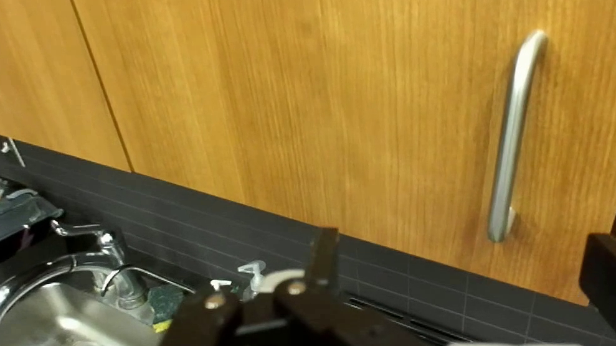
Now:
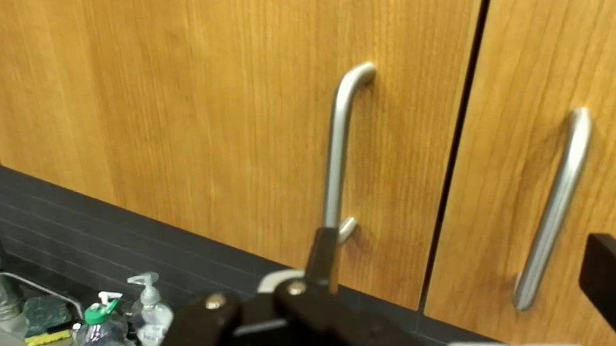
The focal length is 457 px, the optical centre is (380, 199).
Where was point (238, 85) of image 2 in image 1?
[377, 72]
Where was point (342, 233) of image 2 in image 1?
[498, 224]
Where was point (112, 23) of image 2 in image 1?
[239, 21]
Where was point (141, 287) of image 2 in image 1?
[250, 275]
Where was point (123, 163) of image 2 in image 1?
[252, 163]
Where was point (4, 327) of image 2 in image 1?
[133, 314]
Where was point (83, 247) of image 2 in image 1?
[193, 239]
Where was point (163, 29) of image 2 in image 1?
[294, 20]
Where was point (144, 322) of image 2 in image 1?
hidden
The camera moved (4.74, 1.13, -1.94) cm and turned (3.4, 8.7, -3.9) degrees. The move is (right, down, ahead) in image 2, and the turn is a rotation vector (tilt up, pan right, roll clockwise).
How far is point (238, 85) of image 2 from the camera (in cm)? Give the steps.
In image 1: (377, 72)
Lens distortion: small
Without the rotation = (377, 72) rotated by (-3.4, -8.7, 3.9) degrees = (315, 97)
Disparity in x = 315 - 238 = 77 px
Pixels from centre = 315 - 380 = -65 px
Depth = (focal length · move right - pixels from centre · move ahead) / disparity = (457 · 4.74 - (-65) · (-1.94)) / 77 = (2166.18 - 126.1) / 77 = 2040.08 / 77 = 26.5 cm
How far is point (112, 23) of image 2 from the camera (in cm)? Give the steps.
In image 1: (239, 21)
Lens distortion: small
Without the rotation = (239, 21) rotated by (-3.4, -8.7, 3.9) degrees = (175, 30)
Disparity in x = 175 - 112 = 63 px
Pixels from centre = 175 - 380 = -205 px
Depth = (focal length · move right - pixels from centre · move ahead) / disparity = (457 · 4.74 - (-205) · (-1.94)) / 63 = (2166.18 - 397.7) / 63 = 1768.48 / 63 = 28.1 cm
